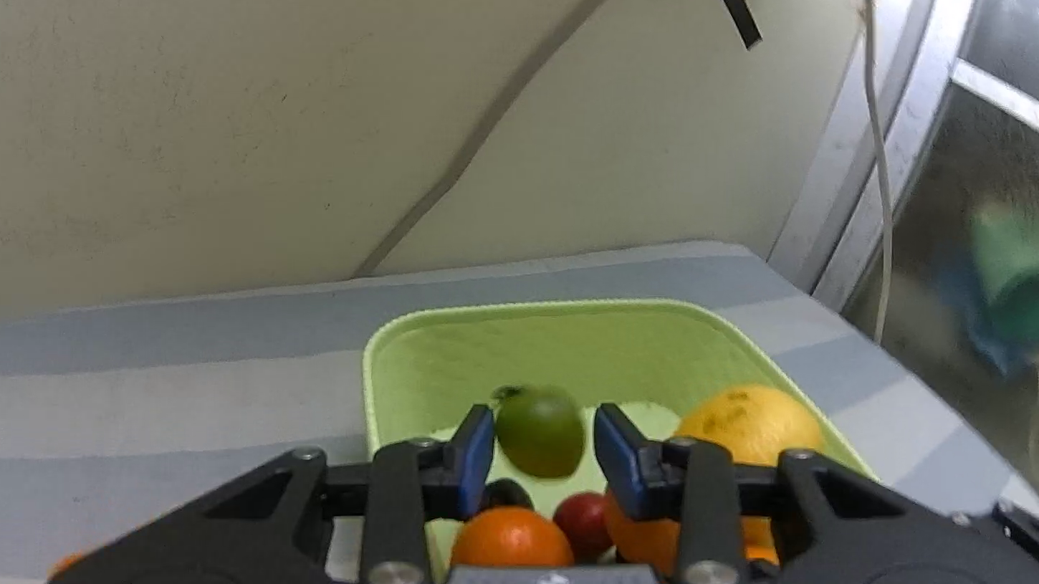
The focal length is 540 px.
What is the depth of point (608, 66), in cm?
32.2
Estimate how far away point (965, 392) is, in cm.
42.1
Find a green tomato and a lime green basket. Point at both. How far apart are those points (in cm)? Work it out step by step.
Green tomato: at (541, 439), depth ≈ 14.9 cm
Lime green basket: at (656, 358), depth ≈ 25.7 cm
Difference across the image ≈ 5.5 cm
Depth difference = 25.7 - 14.9 = 10.8 cm
Total distance = sqrt(difference across the image^2 + depth difference^2) = sqrt(5.5^2 + 10.8^2) = 12.1 cm
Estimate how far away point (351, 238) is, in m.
0.31
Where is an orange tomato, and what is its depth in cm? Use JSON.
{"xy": [505, 536], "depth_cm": 14.1}
